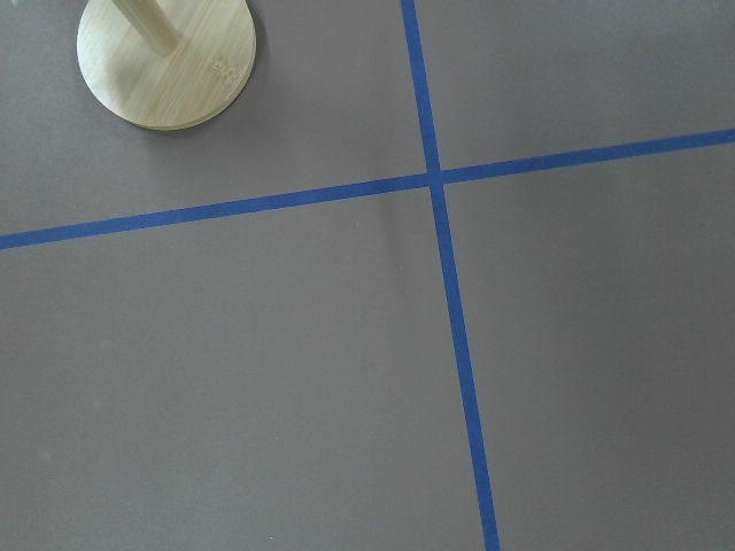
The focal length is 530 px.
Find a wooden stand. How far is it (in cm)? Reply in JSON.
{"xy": [165, 62], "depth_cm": 37.6}
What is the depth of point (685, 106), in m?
0.386
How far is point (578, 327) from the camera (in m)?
0.379
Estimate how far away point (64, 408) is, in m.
0.379
